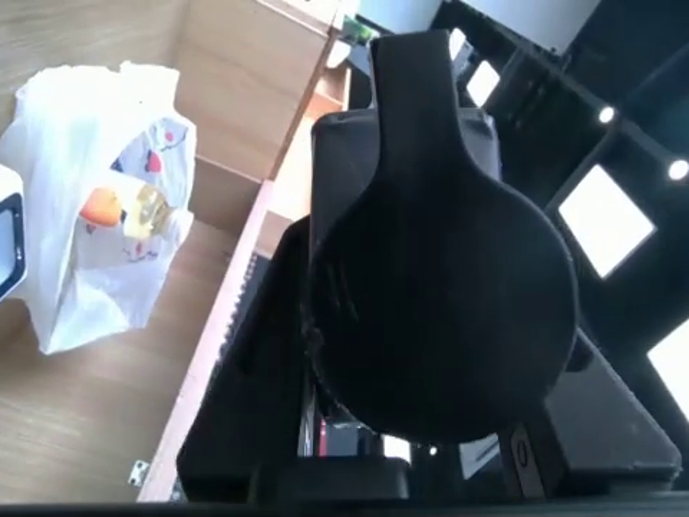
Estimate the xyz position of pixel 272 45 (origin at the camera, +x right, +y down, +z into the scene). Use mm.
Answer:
(-134, -394, 867)

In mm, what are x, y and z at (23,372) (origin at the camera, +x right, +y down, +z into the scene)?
(-401, 143, 588)

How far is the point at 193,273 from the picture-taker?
868mm

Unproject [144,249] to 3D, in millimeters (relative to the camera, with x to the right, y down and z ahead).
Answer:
(-266, -13, 625)

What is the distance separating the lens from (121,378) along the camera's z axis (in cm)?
64.3

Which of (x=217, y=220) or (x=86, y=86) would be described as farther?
(x=217, y=220)

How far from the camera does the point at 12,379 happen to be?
1.888ft

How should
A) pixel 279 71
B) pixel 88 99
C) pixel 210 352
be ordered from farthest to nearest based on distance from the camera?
pixel 279 71 > pixel 210 352 > pixel 88 99

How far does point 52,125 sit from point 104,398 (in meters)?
0.36

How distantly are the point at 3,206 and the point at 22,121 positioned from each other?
0.363ft

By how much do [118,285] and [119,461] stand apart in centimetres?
21.6

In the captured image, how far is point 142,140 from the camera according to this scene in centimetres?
56.8

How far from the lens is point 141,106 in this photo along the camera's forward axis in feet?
1.40

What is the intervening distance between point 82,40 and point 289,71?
433mm

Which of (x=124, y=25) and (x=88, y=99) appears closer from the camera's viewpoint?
(x=88, y=99)

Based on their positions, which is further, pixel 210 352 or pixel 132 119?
pixel 210 352

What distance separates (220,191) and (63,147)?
1.878 ft

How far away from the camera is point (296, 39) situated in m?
0.86

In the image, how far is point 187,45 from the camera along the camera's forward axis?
0.87 meters

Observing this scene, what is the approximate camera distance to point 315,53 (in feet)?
2.87

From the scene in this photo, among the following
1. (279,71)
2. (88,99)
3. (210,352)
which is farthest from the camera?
(279,71)

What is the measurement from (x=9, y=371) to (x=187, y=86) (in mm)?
577

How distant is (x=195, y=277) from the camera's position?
864 millimetres
